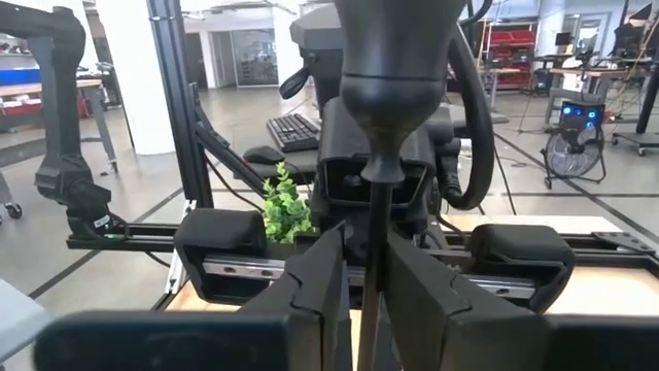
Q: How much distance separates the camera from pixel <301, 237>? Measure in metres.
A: approximately 0.17 metres
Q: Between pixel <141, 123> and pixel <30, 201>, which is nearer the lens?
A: pixel <30, 201>
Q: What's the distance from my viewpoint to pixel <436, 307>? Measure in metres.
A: approximately 0.06 metres
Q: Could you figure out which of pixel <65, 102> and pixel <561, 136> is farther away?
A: pixel <561, 136>
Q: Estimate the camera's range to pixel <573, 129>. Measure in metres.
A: approximately 3.06 metres
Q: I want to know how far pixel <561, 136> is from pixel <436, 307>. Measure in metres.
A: approximately 3.67 metres
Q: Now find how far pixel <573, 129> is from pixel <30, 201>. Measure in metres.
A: approximately 4.94 metres
